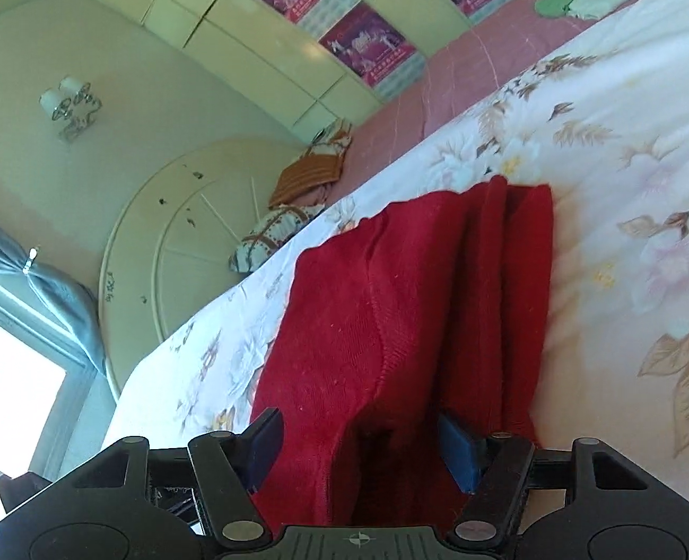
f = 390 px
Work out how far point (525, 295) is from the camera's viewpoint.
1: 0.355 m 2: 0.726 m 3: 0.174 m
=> 3
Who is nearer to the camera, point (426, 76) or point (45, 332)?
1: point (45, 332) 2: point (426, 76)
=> 1
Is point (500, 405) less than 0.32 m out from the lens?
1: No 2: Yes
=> 2
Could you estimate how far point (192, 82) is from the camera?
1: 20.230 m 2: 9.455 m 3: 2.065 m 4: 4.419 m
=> 3
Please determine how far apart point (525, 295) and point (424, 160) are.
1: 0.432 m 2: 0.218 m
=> 2
